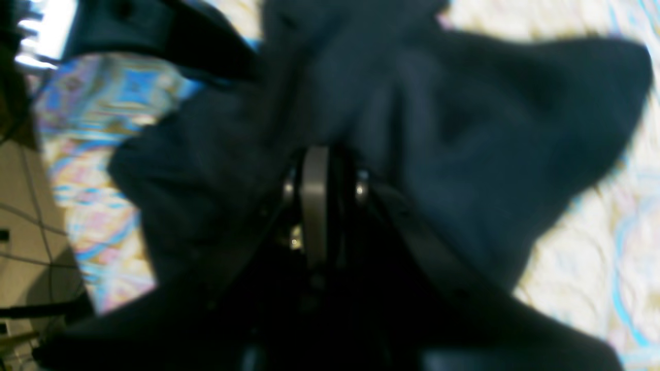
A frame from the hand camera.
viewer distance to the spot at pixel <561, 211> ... 13.8 centimetres
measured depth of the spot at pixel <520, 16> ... 17.0 centimetres
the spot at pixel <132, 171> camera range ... 17.9 centimetres
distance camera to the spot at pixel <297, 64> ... 16.9 centimetres
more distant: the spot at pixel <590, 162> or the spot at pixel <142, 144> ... the spot at pixel <142, 144>
